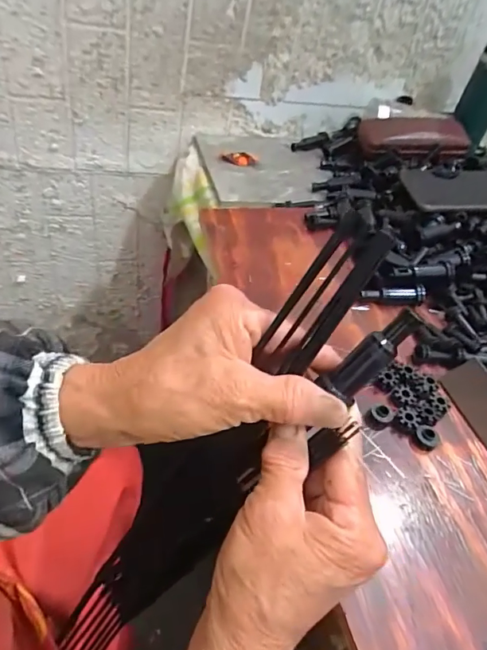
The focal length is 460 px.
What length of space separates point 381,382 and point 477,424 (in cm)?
8.7

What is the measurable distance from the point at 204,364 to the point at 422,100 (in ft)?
2.491

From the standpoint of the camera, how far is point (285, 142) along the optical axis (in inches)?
29.65

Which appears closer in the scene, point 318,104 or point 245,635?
point 245,635

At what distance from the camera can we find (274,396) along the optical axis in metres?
0.224

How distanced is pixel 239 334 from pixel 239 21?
0.579m

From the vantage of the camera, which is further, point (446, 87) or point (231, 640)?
point (446, 87)

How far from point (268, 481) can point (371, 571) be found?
62 mm

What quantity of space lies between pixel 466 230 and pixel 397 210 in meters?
0.085

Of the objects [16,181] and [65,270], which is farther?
[65,270]

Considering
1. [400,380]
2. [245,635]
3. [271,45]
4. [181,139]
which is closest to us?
[245,635]

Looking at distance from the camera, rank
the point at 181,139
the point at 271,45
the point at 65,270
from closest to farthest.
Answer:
the point at 271,45 → the point at 181,139 → the point at 65,270

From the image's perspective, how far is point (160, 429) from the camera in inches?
8.53

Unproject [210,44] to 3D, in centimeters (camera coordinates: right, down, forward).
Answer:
(-4.6, -39.4, 64.1)

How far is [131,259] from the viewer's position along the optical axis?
2.902ft

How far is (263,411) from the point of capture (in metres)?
0.224

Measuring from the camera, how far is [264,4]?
611 mm

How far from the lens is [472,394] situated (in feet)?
1.313

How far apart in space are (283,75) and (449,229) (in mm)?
354

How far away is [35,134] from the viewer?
670 millimetres

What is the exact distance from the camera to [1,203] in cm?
73.5

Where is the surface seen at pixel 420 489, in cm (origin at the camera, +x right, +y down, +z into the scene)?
(13.1, 12.2, 33.8)

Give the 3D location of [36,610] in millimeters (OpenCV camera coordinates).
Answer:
(-165, 227, 363)
